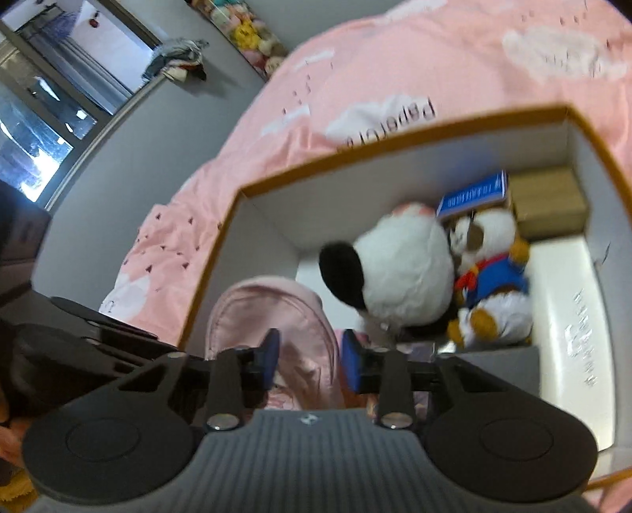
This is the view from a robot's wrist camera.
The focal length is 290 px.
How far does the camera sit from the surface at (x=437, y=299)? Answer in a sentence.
By my estimate, the surface at (x=437, y=299) is 7.3 inches from the camera.
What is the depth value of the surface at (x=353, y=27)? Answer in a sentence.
The z-distance from the camera to the surface at (x=353, y=27) is 29.3 inches.
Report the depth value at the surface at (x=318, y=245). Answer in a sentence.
Relative to the camera, the surface at (x=318, y=245) sits at a depth of 12.6 inches.
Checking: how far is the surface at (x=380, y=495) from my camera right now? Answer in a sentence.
The surface at (x=380, y=495) has a depth from the camera of 1.4 inches.
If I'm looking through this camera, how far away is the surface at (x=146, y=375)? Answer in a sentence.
From where the picture was taken, the surface at (x=146, y=375) is about 2.9 inches away.
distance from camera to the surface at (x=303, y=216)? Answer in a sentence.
The camera depth at the surface at (x=303, y=216) is 11.3 inches.
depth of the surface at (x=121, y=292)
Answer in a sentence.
The camera depth at the surface at (x=121, y=292) is 15.6 inches.
